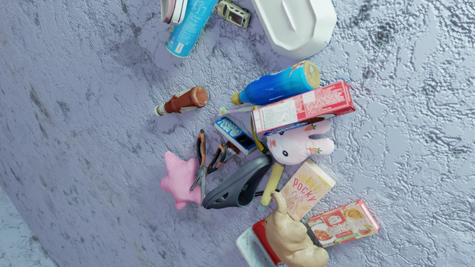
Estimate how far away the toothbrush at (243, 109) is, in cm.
84.6
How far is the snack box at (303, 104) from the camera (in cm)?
70.9
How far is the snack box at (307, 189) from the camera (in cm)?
82.4
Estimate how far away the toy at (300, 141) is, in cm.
76.9
